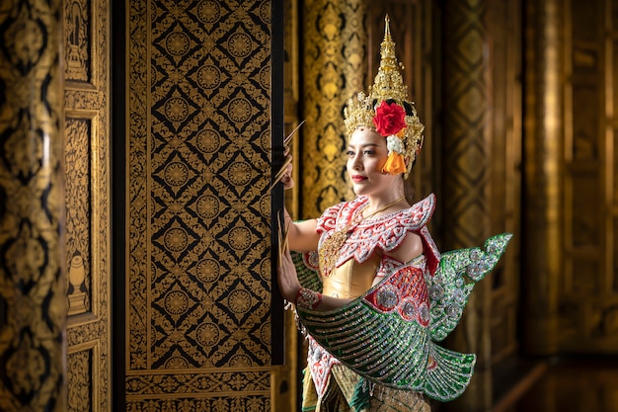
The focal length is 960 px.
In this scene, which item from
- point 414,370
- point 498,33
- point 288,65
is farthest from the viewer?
point 498,33

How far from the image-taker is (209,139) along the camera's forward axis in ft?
10.3

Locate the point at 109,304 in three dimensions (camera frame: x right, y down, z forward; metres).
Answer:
(-0.66, 0.33, 3.18)

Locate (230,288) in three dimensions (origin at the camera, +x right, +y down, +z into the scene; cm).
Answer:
(-26, 27, 315)

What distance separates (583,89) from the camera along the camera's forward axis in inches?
290

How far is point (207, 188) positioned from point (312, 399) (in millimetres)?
818

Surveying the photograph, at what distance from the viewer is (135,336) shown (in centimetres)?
318

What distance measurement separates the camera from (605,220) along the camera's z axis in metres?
7.35

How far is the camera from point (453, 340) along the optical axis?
5352 millimetres

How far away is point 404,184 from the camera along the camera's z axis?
131 inches

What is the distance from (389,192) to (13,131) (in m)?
1.36

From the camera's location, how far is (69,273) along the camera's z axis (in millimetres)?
3012

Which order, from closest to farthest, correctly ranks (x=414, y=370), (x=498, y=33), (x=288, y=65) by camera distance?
(x=414, y=370)
(x=288, y=65)
(x=498, y=33)

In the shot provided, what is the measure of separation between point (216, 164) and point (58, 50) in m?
0.92

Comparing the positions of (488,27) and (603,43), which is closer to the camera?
(488,27)

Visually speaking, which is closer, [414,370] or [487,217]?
[414,370]

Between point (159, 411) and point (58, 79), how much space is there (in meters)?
1.32

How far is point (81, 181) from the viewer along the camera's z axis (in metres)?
3.05

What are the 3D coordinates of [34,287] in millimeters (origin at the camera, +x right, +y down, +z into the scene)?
(-647, 190, 2256)

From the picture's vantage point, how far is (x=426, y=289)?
10.6ft

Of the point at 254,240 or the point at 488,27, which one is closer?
the point at 254,240

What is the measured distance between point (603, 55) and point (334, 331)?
508 cm

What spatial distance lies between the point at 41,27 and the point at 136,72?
87cm
